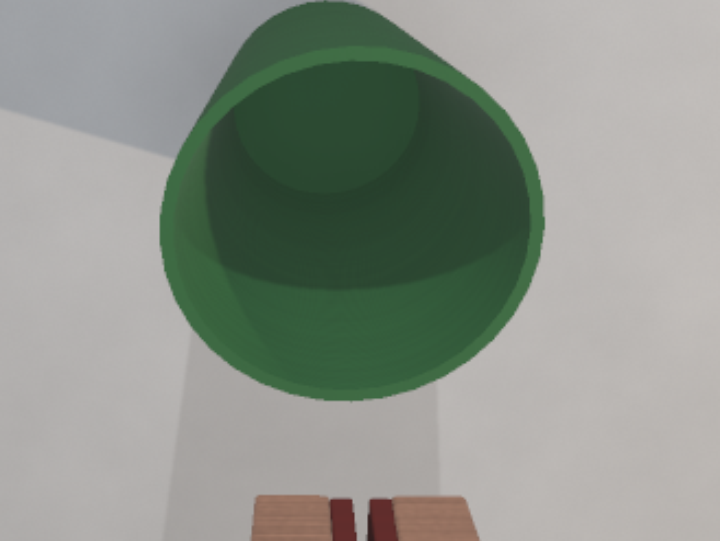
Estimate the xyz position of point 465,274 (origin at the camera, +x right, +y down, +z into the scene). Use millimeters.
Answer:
(25, 1, 304)

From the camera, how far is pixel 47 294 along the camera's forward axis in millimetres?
377

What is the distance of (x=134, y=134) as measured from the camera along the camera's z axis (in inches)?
14.10

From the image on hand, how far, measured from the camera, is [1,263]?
1.218ft

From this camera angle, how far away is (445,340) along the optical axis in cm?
29.3

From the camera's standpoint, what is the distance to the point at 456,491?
419 millimetres

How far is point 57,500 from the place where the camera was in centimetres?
40.8

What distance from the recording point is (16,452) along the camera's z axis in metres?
0.399

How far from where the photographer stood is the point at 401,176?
1.170ft

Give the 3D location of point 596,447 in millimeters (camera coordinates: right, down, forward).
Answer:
(76, 57, 416)
